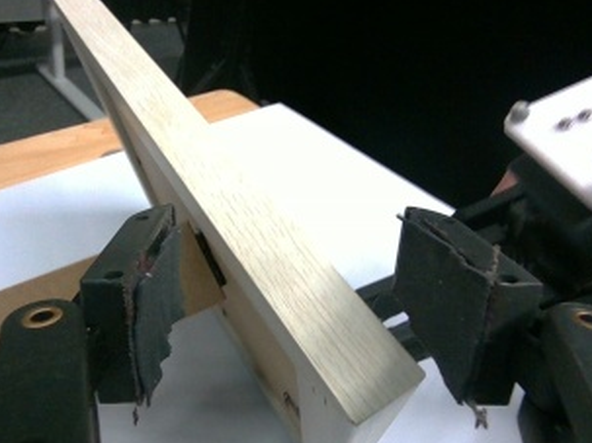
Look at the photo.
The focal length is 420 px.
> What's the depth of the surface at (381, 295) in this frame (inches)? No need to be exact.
8 inches
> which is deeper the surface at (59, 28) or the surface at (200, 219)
the surface at (59, 28)
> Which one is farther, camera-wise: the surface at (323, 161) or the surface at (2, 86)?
the surface at (2, 86)
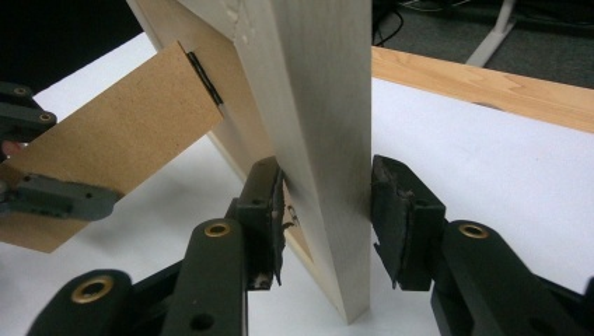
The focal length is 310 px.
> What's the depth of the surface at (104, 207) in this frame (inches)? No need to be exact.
7 inches
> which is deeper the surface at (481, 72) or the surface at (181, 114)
the surface at (481, 72)
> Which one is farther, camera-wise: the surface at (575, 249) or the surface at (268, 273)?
the surface at (575, 249)
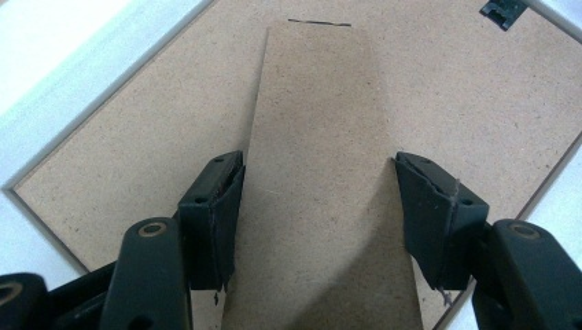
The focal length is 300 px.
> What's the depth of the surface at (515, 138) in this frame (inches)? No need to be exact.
6 inches
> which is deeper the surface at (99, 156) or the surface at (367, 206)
the surface at (99, 156)
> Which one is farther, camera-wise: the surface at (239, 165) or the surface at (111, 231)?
the surface at (111, 231)
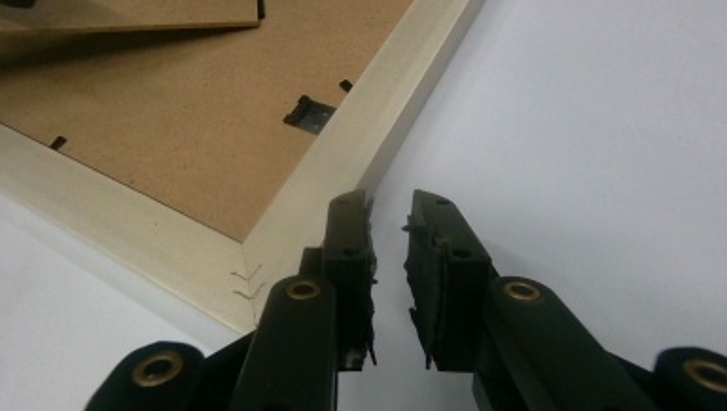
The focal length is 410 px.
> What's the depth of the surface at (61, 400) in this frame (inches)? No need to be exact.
5 inches
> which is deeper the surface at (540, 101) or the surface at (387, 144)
the surface at (540, 101)
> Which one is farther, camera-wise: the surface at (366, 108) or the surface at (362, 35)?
the surface at (362, 35)
